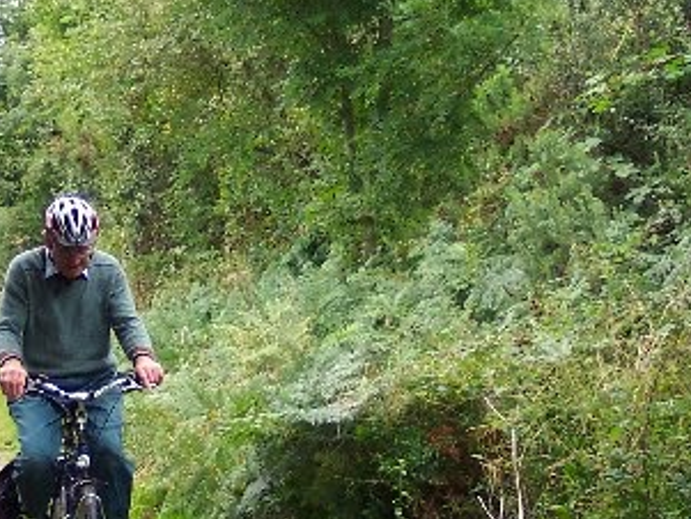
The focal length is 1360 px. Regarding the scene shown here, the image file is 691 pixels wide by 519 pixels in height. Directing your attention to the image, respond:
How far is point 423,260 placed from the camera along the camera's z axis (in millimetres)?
13280

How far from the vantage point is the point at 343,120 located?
15555 mm

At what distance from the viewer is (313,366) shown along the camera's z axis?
10949 millimetres

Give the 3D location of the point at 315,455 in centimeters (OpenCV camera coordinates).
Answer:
(-20, 135, 932)

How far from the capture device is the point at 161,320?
17821mm

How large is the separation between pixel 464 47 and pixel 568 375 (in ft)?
20.9

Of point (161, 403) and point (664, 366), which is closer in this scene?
point (664, 366)

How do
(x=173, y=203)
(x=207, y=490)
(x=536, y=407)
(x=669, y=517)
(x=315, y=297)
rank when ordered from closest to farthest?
(x=669, y=517)
(x=536, y=407)
(x=207, y=490)
(x=315, y=297)
(x=173, y=203)

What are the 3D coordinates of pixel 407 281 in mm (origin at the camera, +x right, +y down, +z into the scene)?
(606, 217, 13439)

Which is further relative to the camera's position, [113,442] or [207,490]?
[207,490]

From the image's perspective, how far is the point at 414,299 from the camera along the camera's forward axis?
12609 mm

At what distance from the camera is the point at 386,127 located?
14.4 m

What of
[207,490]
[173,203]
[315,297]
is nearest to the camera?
[207,490]

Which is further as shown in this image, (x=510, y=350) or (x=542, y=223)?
(x=542, y=223)

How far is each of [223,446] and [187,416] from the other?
119cm

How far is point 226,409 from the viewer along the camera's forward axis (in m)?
10.9

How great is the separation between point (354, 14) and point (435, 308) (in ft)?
15.0

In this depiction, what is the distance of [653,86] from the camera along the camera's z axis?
14663 millimetres

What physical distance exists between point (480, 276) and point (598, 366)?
14.3ft

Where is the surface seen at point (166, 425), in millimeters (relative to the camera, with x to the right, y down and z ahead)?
(-1575, 1464, 11825)

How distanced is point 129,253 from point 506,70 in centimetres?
1127

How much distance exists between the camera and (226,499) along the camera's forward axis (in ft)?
32.3

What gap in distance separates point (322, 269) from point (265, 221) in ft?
16.3
